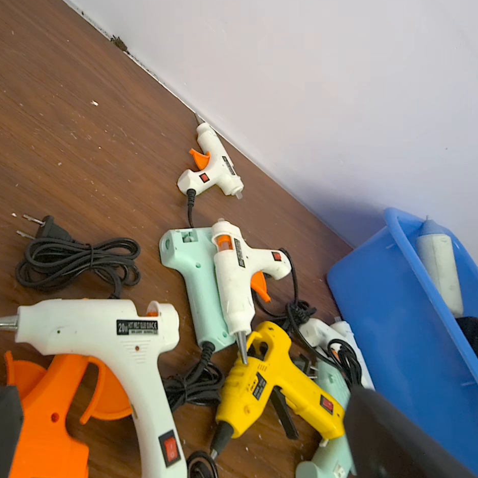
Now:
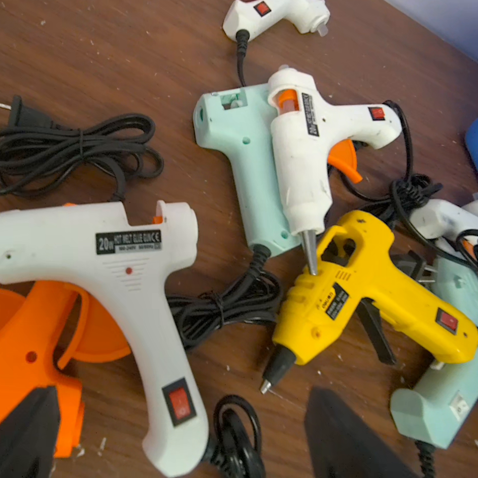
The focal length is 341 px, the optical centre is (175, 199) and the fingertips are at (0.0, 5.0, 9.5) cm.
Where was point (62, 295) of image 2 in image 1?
[79, 367]
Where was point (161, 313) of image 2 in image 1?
[157, 382]
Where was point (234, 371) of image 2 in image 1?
[188, 444]
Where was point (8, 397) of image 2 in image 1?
[38, 451]
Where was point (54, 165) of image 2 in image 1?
[71, 269]
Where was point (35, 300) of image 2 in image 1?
[60, 370]
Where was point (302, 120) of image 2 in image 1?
[235, 256]
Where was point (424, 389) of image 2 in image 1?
[317, 460]
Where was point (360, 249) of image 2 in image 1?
[271, 349]
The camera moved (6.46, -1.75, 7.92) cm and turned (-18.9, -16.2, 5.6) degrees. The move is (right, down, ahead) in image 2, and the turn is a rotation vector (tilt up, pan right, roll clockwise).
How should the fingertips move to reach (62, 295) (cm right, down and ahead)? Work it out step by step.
Same point in image 1: (79, 367)
Lens distortion: small
Corrected for the turn = (79, 367) rotated by (18.9, 16.2, -5.6) degrees = (192, 242)
Parallax in x = 192 - 62 = 130 px
Pixels from centre = 192 - 175 = 17 px
Depth = (focal length · move right - pixels from centre · move ahead) / parallax = (341 · 6.46 - 17 · 7.92) / 130 = (2202.86 - 134.64) / 130 = 2068.22 / 130 = 15.9 cm
Right of the camera ≈ -5.3 cm
Down from the camera ≈ 4.2 cm
From the fingertips = (right, down, depth) - fingertips = (-5.3, 4.2, 15.9) - (0.0, 5.0, 9.5) = (-5.3, -0.8, 6.4) cm
Between the fingers? no
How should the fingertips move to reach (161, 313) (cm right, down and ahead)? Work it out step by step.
Same point in image 1: (157, 382)
Lens distortion: small
Corrected for the turn = (157, 382) rotated by (18.9, 16.2, -5.6) degrees = (264, 254)
Parallax in x = 264 - 161 = 103 px
Pixels from centre = 264 - 175 = 89 px
Depth = (focal length · move right - pixels from centre · move ahead) / parallax = (341 · 6.46 - 89 · 7.92) / 103 = (2202.86 - 704.88) / 103 = 1497.98 / 103 = 14.5 cm
Right of the camera ≈ -0.6 cm
Down from the camera ≈ 4.6 cm
From the fingertips = (right, down, depth) - fingertips = (-0.6, 4.6, 14.5) - (0.0, 5.0, 9.5) = (-0.6, -0.4, 5.0) cm
Between the fingers? no
